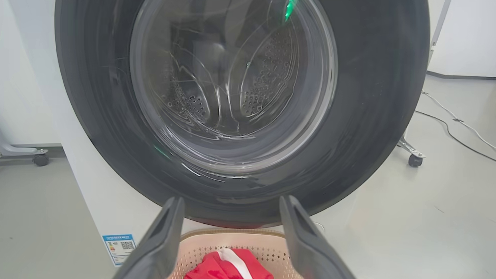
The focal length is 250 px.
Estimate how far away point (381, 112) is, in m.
0.308
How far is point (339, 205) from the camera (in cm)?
56.0
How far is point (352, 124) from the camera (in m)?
0.331
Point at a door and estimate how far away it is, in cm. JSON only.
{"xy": [378, 110], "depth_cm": 30.8}
